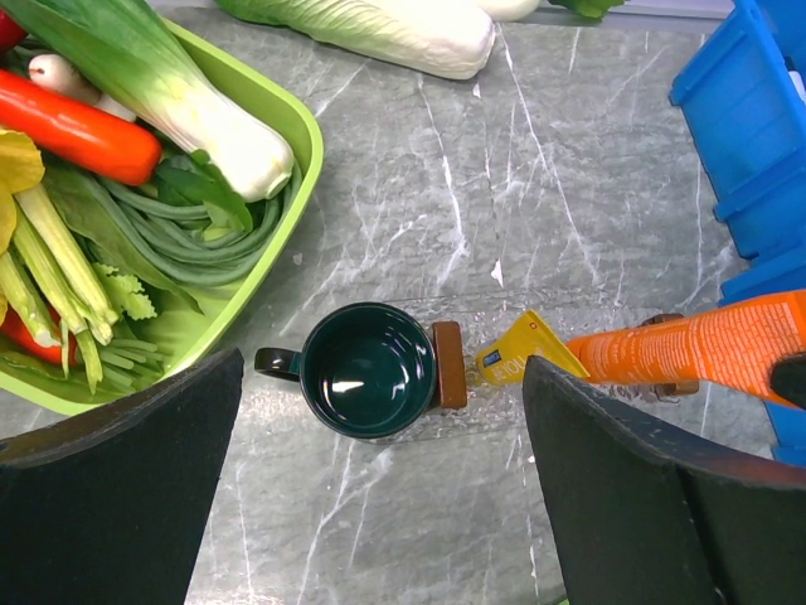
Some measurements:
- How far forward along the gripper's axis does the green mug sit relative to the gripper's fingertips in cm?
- Looks like 13.1 centimeters.
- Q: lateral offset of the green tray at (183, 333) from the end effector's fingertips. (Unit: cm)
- Estimate: 17.0 centimeters to the left.
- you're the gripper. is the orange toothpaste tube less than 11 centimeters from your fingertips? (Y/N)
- N
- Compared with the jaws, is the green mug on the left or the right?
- Left, that's it.
